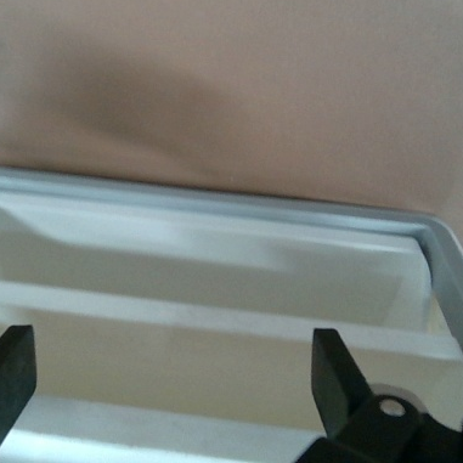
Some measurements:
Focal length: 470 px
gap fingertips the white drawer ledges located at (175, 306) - 4.6cm
